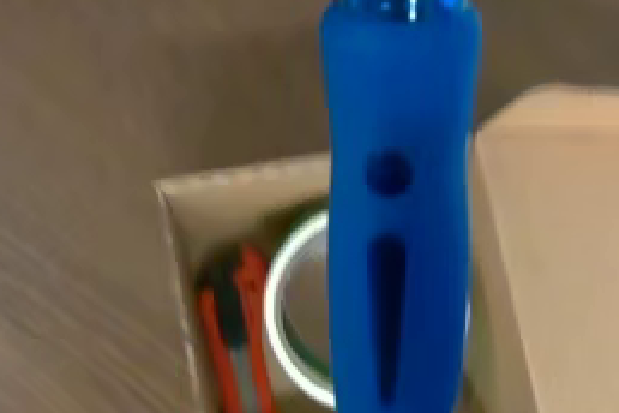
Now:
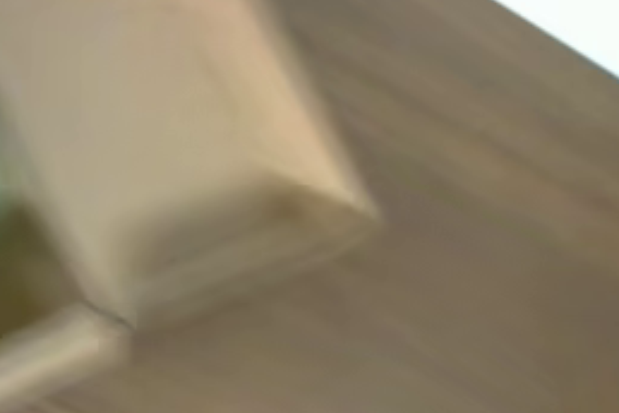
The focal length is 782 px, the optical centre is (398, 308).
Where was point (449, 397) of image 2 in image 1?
out of view
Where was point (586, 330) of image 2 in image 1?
out of view
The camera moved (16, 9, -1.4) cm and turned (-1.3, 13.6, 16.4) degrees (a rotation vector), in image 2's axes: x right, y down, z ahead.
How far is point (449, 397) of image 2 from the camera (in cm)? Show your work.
Same point in image 1: out of view, so can't triangulate
Estimated depth ≈ 50.4 cm
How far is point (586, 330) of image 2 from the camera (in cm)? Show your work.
Same point in image 1: out of view, so can't triangulate
Estimated depth ≈ 54.9 cm
